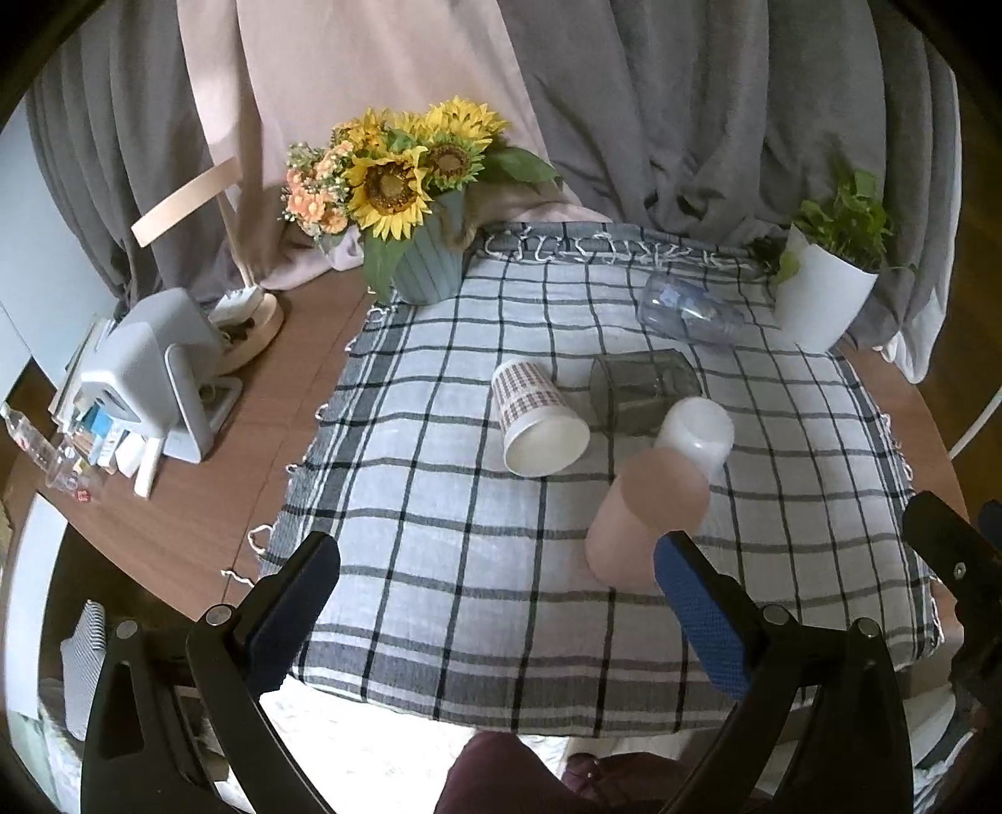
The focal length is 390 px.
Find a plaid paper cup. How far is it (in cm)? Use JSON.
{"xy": [538, 419], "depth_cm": 29.1}
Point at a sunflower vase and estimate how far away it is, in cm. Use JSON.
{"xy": [426, 263], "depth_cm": 45.4}
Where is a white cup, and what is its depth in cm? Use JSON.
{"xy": [699, 431], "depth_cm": 27.4}
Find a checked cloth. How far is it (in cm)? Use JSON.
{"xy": [451, 563], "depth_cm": 29.7}
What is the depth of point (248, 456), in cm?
38.8
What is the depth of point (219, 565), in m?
0.305
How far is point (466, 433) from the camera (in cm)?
37.3
